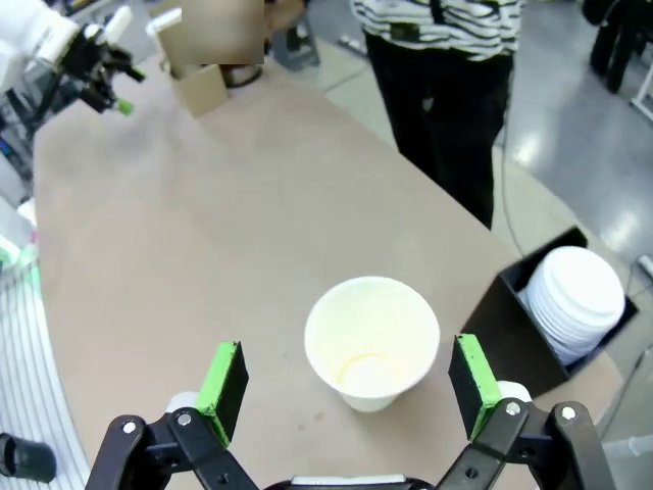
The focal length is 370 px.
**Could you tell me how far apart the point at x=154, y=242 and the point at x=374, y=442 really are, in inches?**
~15.9 in

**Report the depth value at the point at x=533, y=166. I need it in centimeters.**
168.2 cm, roughly.

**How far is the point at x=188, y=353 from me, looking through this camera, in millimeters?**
It's 416 mm away.

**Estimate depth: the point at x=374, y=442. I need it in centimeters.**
34.7 cm from the camera.

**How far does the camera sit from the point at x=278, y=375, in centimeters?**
39.5 cm.

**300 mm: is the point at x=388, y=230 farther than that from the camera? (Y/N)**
Y.

